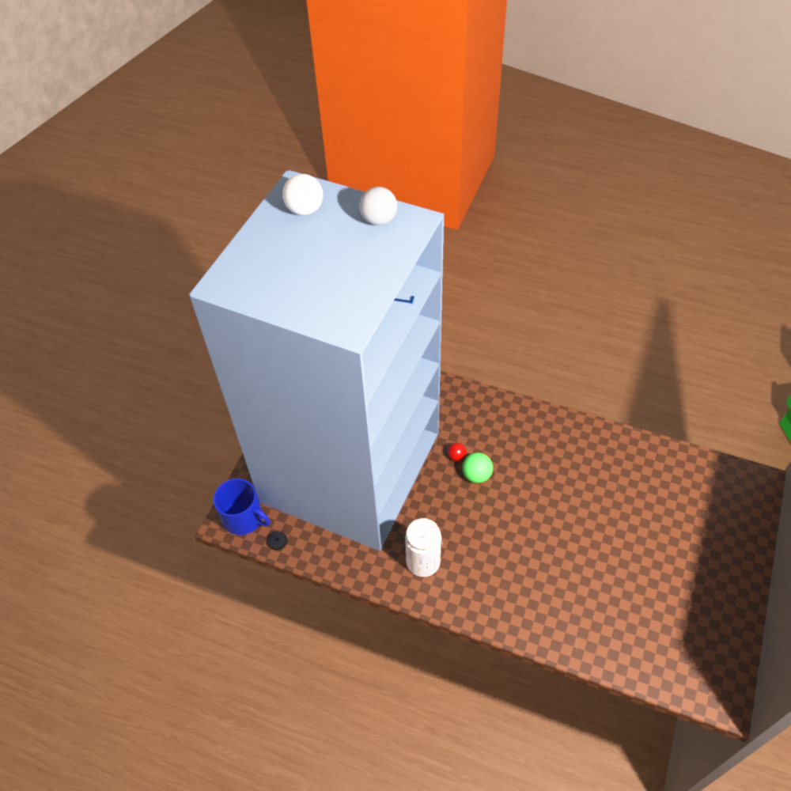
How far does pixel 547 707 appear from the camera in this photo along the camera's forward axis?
2292 millimetres

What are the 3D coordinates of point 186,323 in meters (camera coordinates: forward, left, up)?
(3.142, 0.788, 0.270)

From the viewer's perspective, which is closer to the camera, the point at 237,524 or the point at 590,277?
the point at 237,524

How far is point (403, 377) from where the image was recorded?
61.03 inches

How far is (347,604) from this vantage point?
2.481 metres

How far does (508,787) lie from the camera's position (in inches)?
85.74

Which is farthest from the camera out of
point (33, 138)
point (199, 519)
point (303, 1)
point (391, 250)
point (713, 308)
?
point (303, 1)

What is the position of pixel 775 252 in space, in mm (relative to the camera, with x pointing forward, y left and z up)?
(3268, -1489, 559)

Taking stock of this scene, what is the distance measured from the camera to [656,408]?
2.857m

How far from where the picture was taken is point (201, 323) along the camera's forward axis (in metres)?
1.369

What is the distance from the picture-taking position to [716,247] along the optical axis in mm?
3295

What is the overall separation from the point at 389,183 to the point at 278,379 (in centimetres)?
210.1

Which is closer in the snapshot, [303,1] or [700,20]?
[700,20]

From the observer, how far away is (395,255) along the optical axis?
4.454ft

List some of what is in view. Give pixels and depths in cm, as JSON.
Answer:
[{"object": "jar", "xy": [422, 547], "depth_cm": 164.6}, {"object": "mug", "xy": [236, 503], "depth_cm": 186.8}]

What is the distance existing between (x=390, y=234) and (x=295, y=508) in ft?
2.284

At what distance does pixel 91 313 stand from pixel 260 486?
1.718 meters

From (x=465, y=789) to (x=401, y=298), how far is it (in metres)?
1.398
